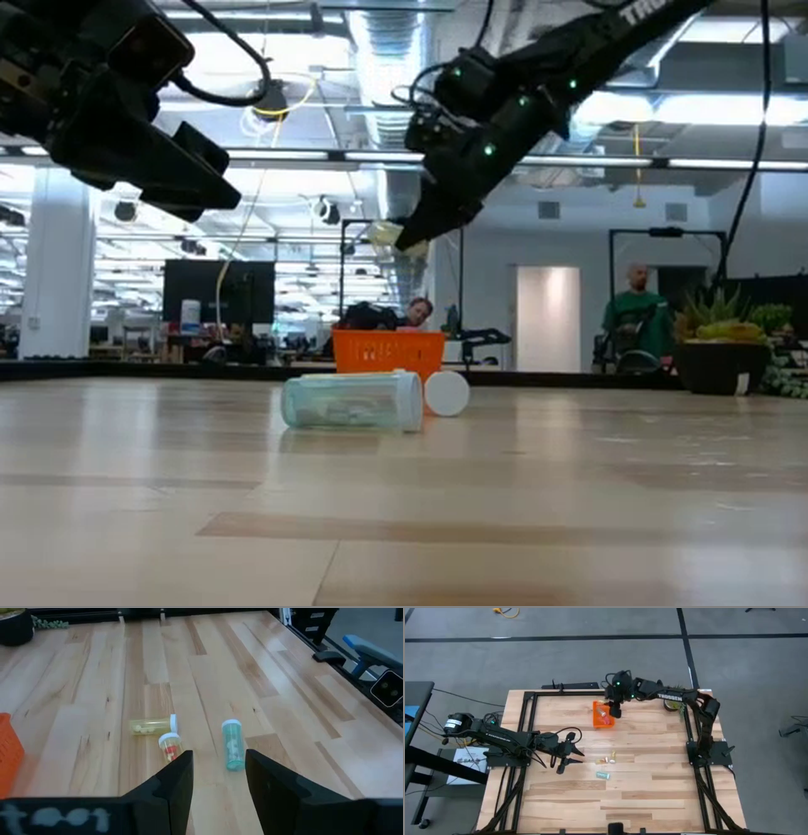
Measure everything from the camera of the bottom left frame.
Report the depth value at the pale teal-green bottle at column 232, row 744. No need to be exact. That's 25 cm.
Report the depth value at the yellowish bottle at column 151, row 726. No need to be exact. That's 28 cm.
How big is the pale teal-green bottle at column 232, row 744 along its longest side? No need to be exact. 7 cm.
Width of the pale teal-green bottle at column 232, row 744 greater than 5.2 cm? no
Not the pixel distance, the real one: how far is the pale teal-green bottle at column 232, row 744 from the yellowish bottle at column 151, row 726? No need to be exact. approx 11 cm
